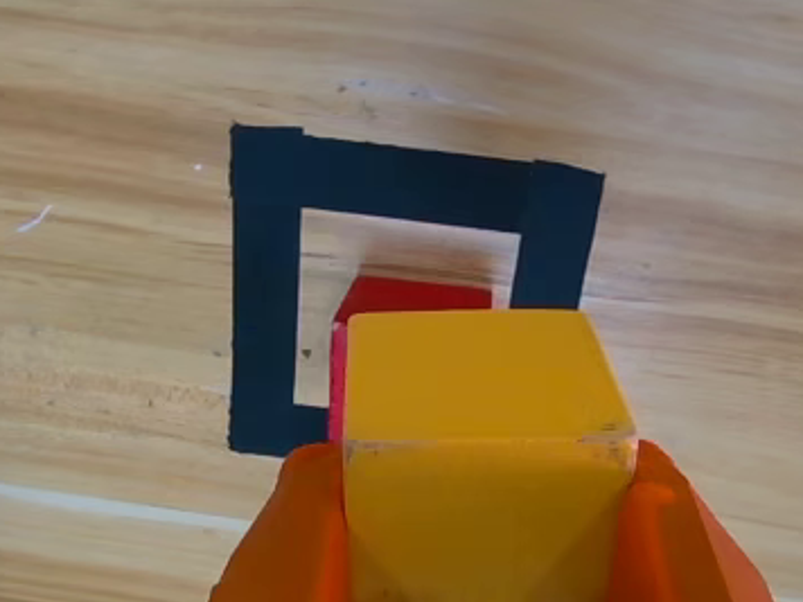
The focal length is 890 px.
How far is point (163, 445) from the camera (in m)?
0.29
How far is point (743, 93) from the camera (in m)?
0.23
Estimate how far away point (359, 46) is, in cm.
22.9
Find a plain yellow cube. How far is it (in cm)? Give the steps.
Pixel: (490, 443)
Edges: (343, 482), (630, 482)
Apparent span = 630 - 343 = 287 px
Actual span ≈ 4.1 cm
Depth = focal length · actual span / apparent span = 890 · 4.1 / 287 = 12.7 cm
